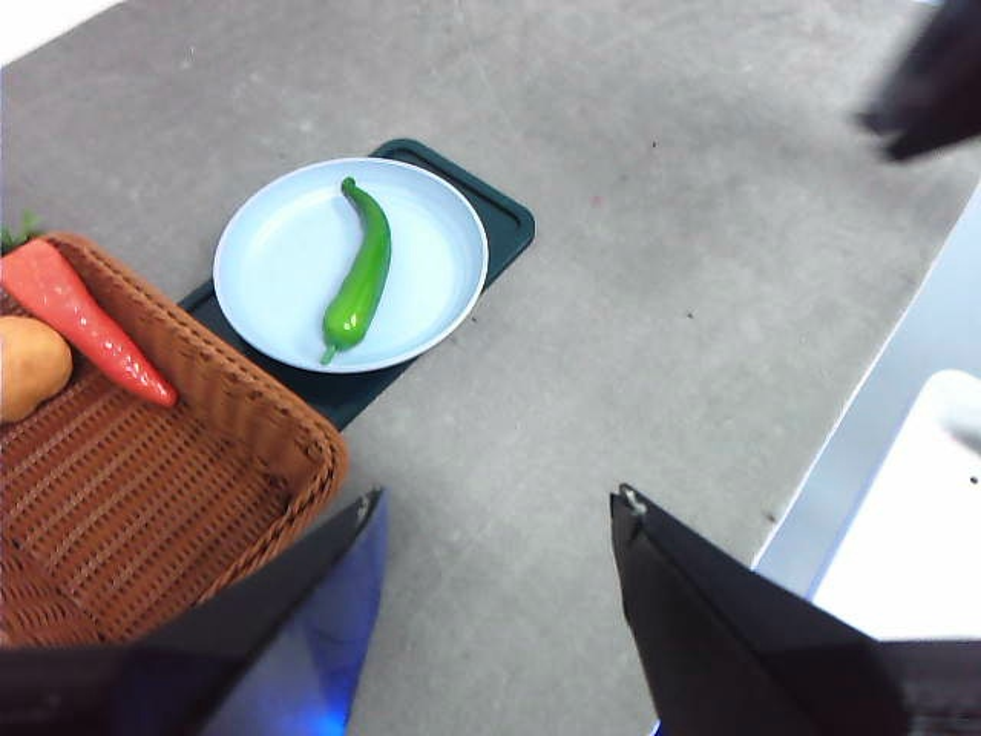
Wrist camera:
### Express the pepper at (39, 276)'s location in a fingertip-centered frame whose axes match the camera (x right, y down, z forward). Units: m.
-0.297, -0.086, 0.316

